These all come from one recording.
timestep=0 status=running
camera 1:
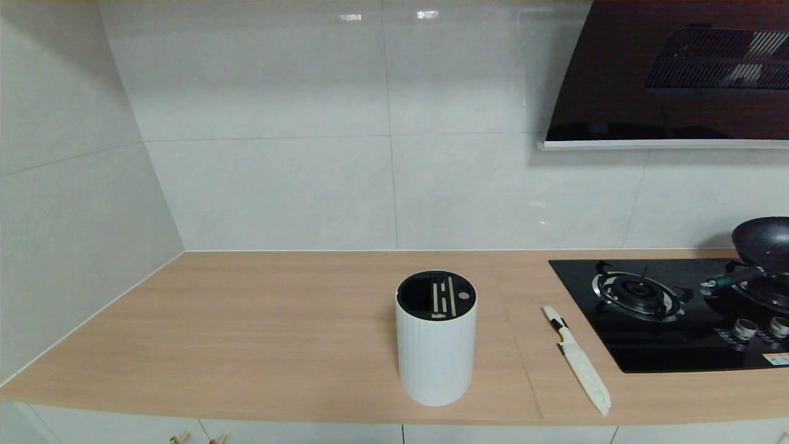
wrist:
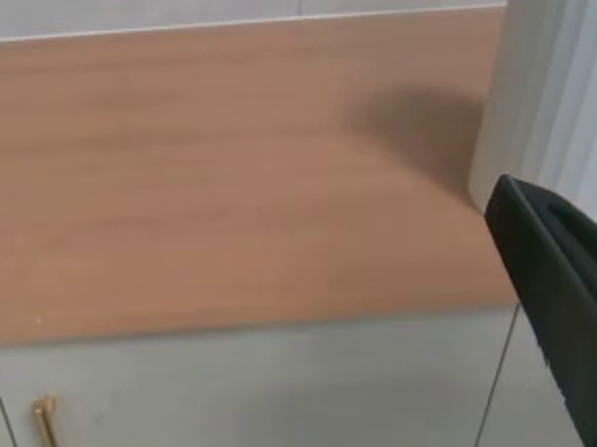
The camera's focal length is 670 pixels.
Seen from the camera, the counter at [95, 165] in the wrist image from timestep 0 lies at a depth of 0.61 meters.
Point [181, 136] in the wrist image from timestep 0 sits 0.66 meters from the camera.
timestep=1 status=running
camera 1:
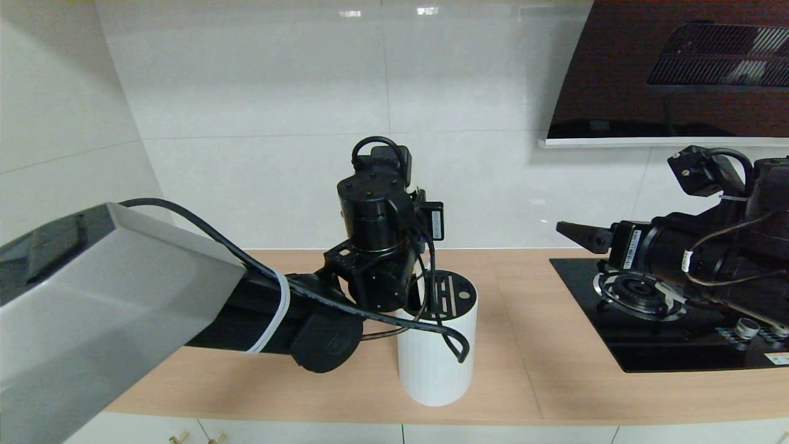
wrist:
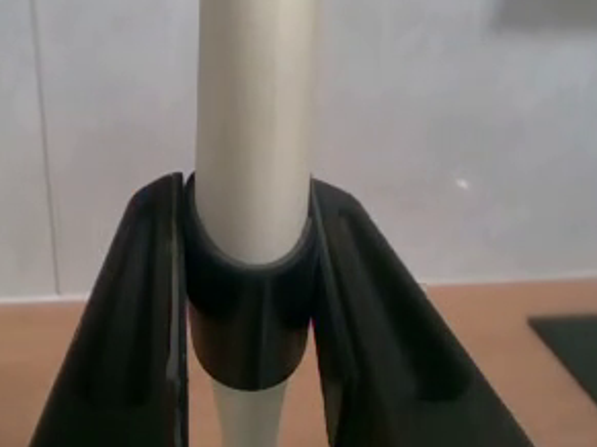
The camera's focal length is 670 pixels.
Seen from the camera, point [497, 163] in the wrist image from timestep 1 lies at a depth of 0.81 meters.
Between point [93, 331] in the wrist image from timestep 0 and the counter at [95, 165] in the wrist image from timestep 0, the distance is 0.22 meters.
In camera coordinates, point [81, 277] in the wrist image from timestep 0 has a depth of 0.47 meters.
